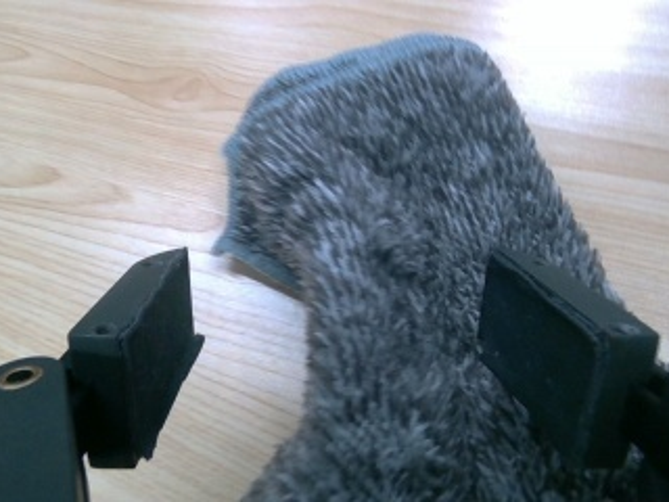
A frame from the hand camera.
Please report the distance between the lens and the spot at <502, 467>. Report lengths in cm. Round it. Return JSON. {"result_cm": 9}
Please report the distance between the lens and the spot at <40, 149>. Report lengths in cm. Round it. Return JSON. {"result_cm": 20}
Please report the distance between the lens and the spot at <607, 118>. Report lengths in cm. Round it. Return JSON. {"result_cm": 17}
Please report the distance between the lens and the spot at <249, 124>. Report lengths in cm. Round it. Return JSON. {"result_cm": 16}
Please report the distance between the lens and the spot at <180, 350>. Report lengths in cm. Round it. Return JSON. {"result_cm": 9}
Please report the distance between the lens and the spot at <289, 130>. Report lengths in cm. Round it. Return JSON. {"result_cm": 15}
